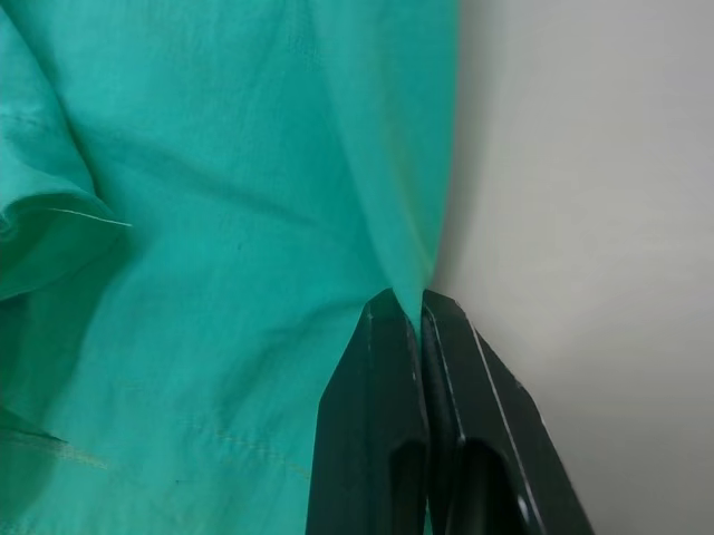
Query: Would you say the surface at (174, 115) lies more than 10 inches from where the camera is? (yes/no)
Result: No
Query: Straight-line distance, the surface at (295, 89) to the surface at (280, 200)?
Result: Around 1.0 inches.
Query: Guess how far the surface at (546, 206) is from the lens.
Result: Roughly 3.4 inches from the viewpoint.
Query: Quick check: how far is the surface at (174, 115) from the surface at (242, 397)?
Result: It comes to 3.0 inches.
